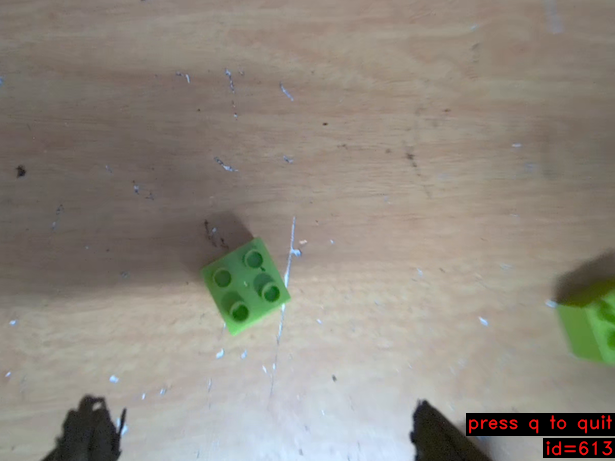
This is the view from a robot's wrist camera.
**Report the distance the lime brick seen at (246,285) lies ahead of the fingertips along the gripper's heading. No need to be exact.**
around 67 mm

